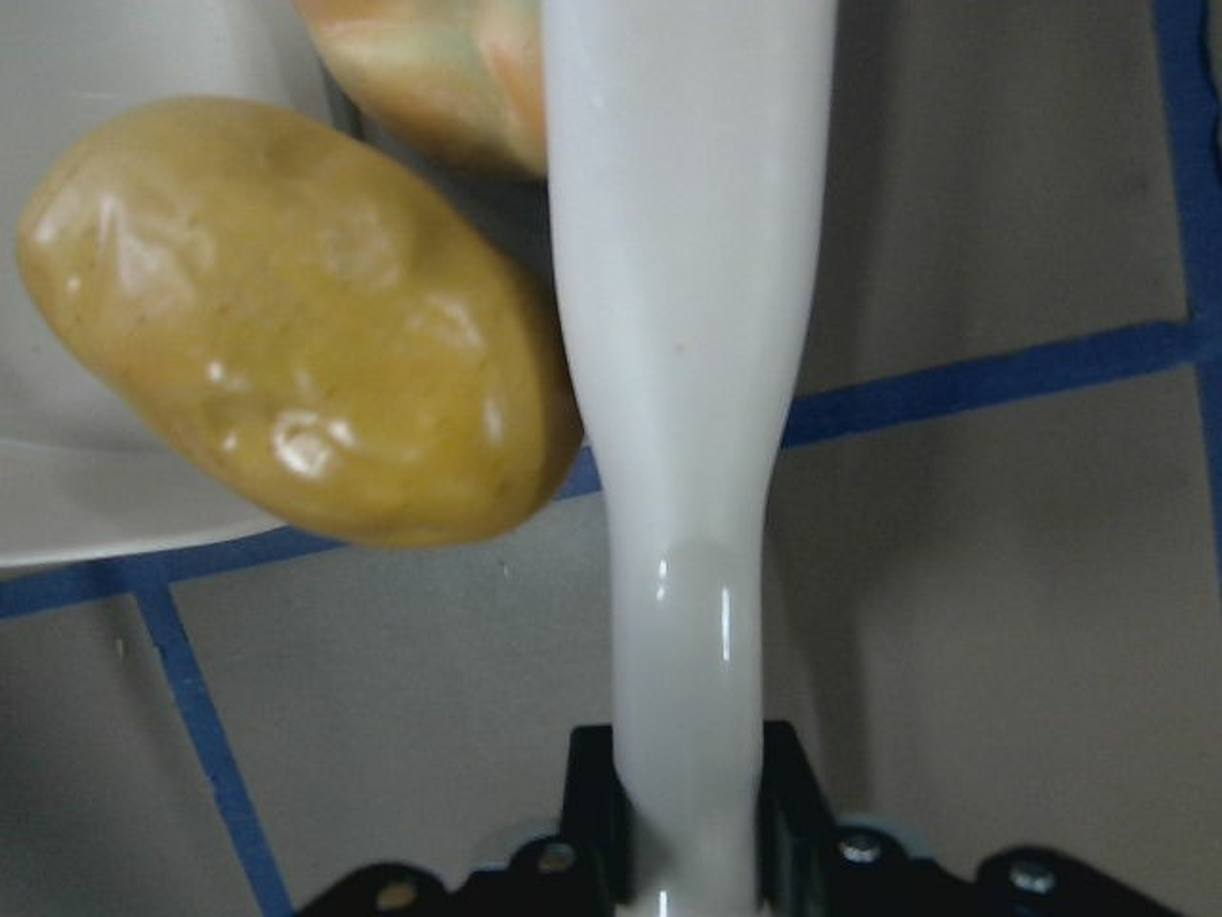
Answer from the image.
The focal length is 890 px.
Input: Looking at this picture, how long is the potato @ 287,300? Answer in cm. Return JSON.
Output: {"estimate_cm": 9.1}
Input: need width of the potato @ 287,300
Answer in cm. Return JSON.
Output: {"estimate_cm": 5.9}
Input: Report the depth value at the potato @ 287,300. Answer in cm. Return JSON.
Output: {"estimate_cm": 13.4}
